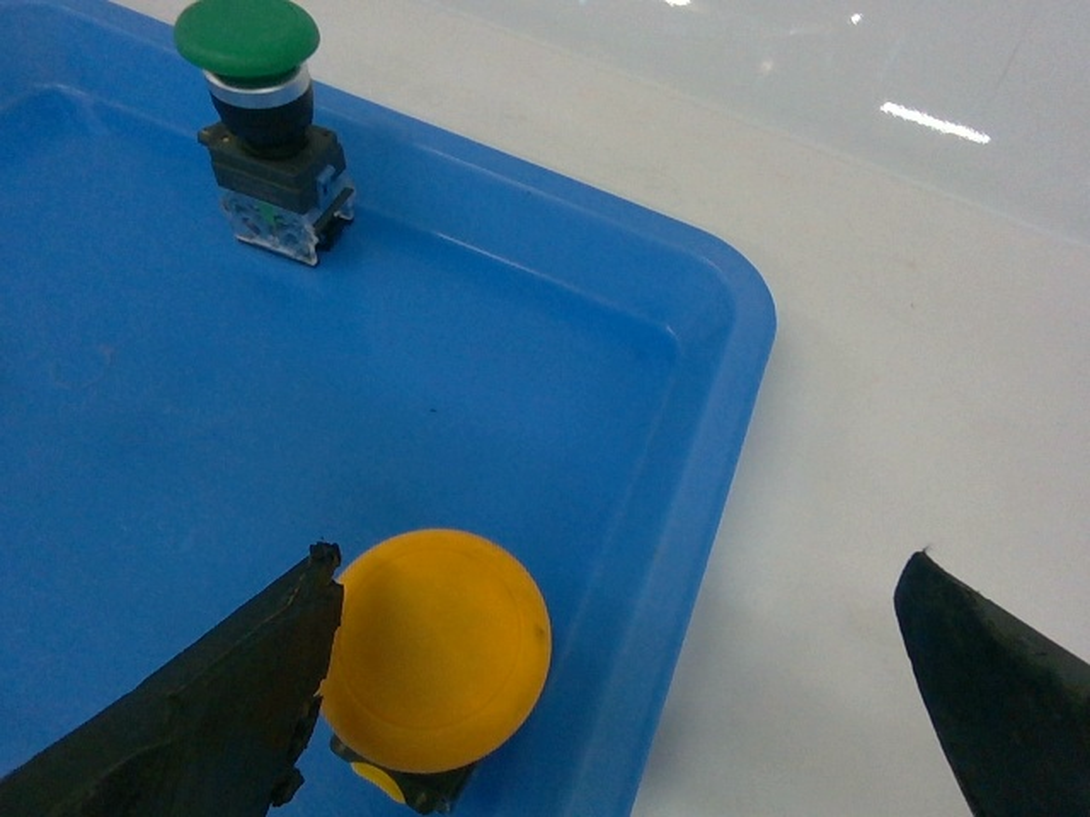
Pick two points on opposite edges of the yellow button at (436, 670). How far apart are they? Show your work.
Physical span ≈ 3.7 cm
Endpoints: (420, 773), (459, 531)
Span in pixels = √((459 - 420)² + (773 - 531)²) = 245 px
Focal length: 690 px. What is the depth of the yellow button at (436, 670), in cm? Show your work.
Depth = focal length × physical span / span in pixels = 690 × 3.7 / 245 = 10.4 cm
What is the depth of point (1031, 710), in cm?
7.5
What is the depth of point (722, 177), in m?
0.31
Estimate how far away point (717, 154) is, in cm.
32.2
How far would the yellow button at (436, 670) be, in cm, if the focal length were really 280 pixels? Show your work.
Depth = focal length × physical span / span in pixels = 280 × 3.7 / 245 = 4.2 cm
